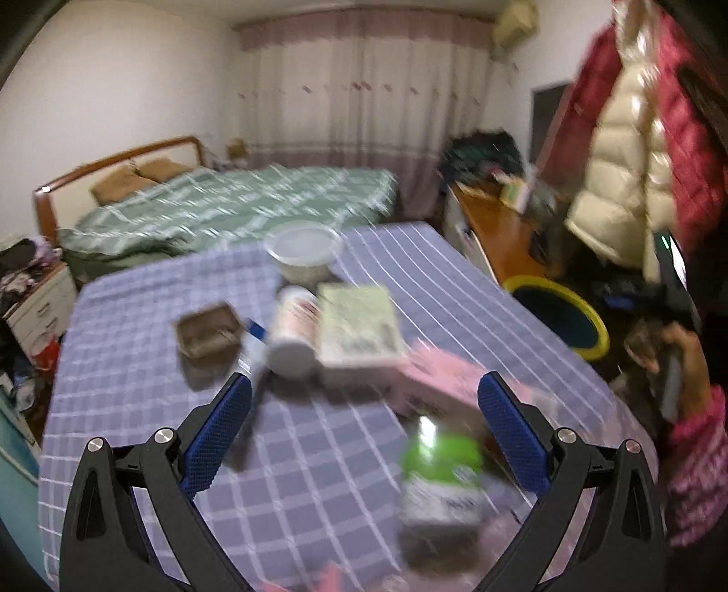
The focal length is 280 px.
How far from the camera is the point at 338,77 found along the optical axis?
2.36m

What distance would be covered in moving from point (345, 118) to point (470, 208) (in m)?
2.05

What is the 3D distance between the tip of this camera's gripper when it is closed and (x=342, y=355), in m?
0.10

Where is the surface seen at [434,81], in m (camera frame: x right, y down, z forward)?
(0.781, -2.326, 2.226)

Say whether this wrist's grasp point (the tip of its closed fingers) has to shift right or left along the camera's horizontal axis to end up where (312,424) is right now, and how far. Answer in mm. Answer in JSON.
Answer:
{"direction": "left", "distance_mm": 39}

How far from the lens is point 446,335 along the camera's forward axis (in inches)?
11.72

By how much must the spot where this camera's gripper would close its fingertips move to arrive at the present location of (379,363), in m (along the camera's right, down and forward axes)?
(0.015, 0.016, 0.093)

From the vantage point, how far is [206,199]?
4.797 ft

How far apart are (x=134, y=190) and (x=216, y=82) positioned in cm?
194.5

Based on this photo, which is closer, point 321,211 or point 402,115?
point 321,211

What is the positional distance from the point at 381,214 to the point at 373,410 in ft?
3.81

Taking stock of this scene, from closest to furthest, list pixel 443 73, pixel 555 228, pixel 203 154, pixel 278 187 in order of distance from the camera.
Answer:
pixel 555 228
pixel 278 187
pixel 443 73
pixel 203 154

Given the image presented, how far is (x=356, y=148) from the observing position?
2.79 meters

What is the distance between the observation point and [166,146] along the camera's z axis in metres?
1.94

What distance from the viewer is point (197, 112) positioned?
219.0 cm

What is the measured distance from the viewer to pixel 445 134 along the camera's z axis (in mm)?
2534

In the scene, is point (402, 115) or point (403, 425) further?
point (402, 115)

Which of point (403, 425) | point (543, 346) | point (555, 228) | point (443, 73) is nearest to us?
point (403, 425)

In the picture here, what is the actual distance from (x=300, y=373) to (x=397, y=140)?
3063 mm

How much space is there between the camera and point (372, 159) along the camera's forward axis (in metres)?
2.82

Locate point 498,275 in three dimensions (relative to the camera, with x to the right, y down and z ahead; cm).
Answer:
(43.6, -7.9, 80.9)

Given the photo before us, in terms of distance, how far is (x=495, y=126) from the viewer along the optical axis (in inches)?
95.57

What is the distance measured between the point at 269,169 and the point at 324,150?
976mm

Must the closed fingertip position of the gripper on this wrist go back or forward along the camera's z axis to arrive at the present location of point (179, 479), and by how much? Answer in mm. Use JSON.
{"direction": "back", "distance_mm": 82}

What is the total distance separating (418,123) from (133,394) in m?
3.18

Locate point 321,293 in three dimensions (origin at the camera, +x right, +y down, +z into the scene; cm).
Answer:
(-4.3, -0.8, 30.4)
